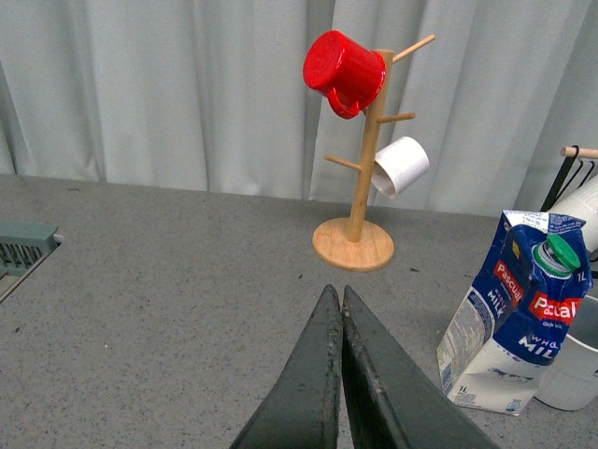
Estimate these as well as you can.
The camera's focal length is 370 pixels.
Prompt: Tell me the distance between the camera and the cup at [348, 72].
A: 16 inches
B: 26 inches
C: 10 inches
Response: A: 16 inches

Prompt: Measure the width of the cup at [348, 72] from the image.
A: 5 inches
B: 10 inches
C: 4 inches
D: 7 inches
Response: C: 4 inches

